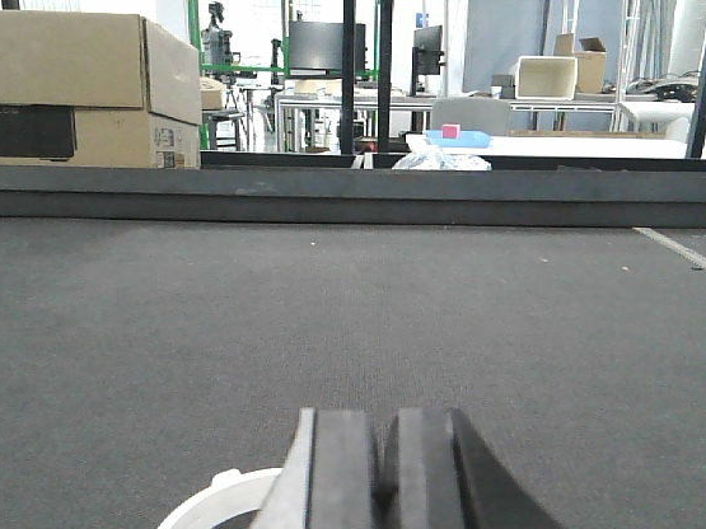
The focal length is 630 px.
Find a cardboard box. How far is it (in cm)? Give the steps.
Pixel: (15, 134)
Edge pixels: (86, 165), (87, 109)
Apparent span = √((87 - 86)² + (165 - 109)²) = 56 px
Physical span ≈ 8.2 cm
Depth = focal length × physical span / apparent span = 630 × 8.2 / 56 = 92.2 cm
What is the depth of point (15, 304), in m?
0.634
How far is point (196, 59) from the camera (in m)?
1.138
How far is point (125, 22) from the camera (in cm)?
90.1
